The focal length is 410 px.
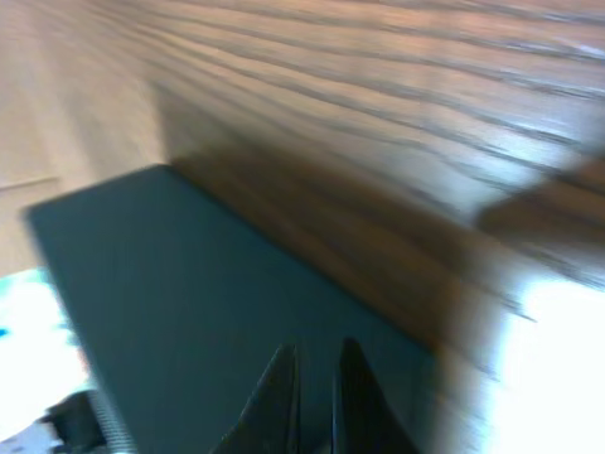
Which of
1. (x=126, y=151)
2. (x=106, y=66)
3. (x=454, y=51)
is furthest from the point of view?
(x=126, y=151)

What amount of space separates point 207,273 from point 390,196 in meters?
0.08

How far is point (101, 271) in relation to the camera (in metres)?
0.17

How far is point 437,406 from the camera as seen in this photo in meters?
0.13

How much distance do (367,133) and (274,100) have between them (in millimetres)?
42

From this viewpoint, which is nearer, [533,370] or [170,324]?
[533,370]

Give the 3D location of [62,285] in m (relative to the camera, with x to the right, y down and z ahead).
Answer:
(-0.098, 0.024, 0.164)

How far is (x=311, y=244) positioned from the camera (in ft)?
0.50

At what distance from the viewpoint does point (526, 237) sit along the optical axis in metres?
0.08

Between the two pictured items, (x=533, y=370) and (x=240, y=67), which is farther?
(x=240, y=67)

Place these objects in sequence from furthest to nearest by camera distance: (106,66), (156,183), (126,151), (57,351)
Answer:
1. (57,351)
2. (126,151)
3. (106,66)
4. (156,183)

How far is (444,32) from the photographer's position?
80mm

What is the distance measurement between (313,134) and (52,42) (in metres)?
0.38

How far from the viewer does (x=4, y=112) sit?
0.79 metres

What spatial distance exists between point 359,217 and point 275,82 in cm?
5.1

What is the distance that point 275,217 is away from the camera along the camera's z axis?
166mm

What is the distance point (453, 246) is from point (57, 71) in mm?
455

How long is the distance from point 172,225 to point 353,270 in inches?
3.85

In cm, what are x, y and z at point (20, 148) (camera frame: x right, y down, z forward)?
(-58.8, -16.5, 83.5)

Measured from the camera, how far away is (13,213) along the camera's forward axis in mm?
889

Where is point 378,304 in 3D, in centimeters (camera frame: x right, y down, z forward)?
(2.5, 2.5, 13.3)

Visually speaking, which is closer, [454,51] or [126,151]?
[454,51]

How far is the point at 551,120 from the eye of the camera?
0.235 ft
